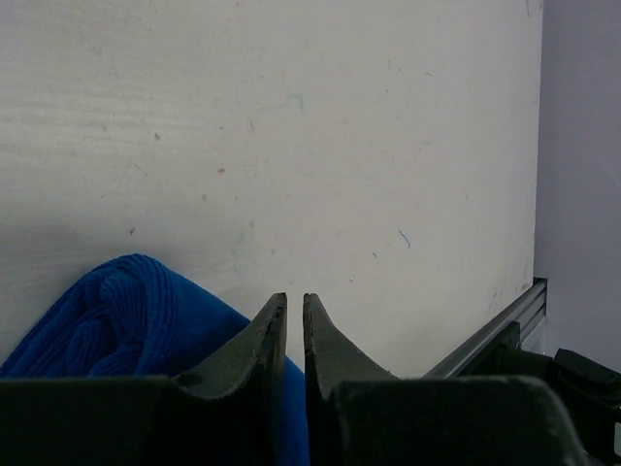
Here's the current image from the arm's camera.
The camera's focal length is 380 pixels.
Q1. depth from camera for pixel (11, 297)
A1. I'd estimate 0.122 m.

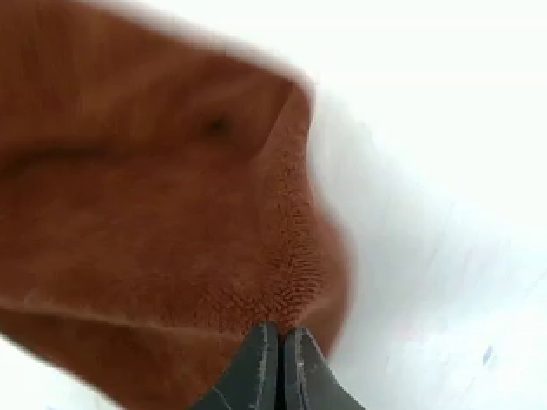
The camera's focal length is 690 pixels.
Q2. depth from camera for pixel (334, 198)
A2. I'd estimate 0.262 m.

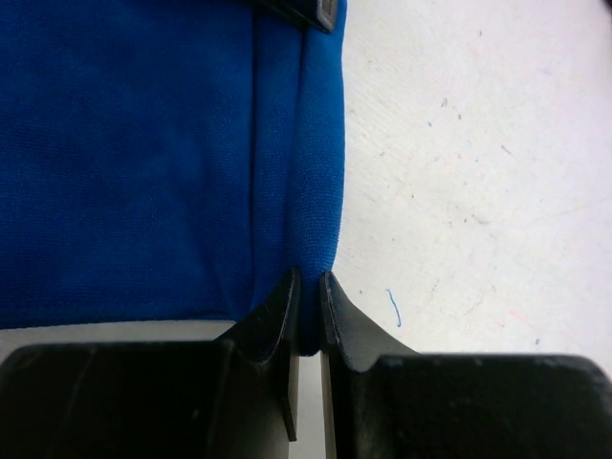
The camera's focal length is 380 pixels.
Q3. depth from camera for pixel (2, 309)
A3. I'd estimate 0.140 m.

